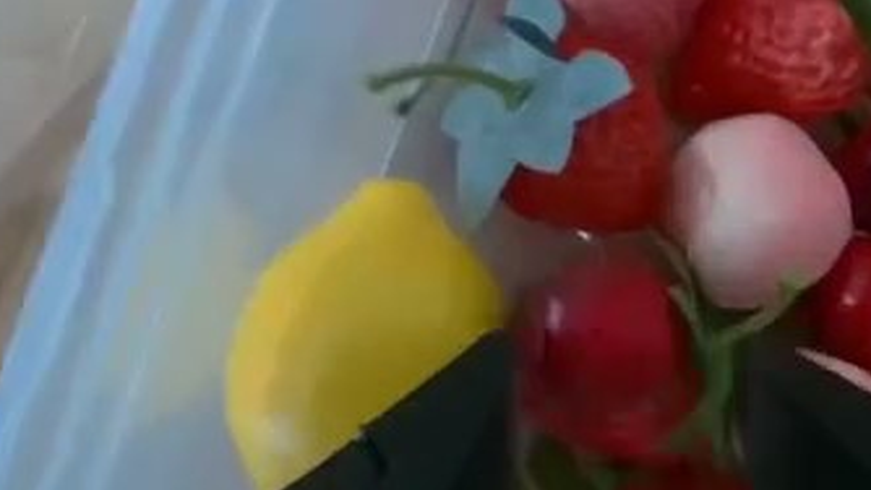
In a mirrored copy of the camera image, which side of the red strawberry at (606, 353) would the small yellow lemon at (355, 327) appear on: left or right?
1) right 2) left
1
Going sideways from the left border of the picture to the small yellow lemon at (355, 327), would the path cross the red strawberry at (606, 353)'s horizontal position?
1) no 2) yes
1
